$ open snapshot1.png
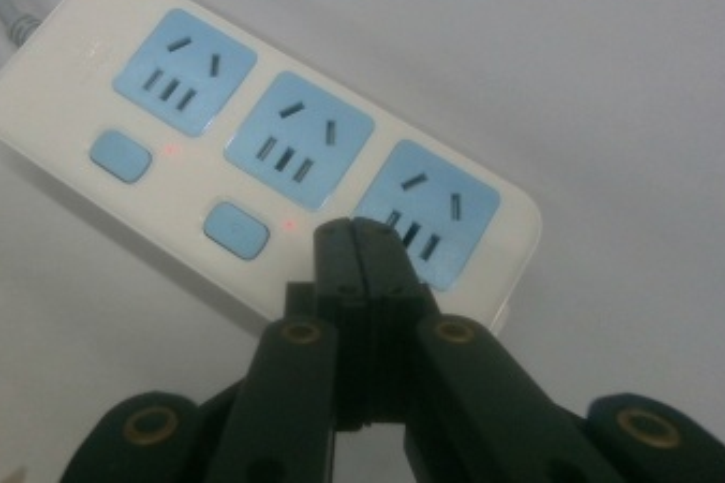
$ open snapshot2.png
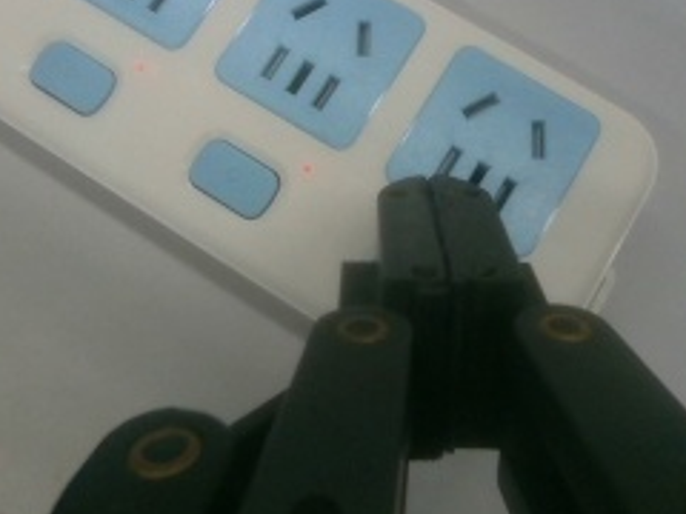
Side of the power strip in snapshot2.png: left.
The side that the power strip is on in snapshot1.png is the left.
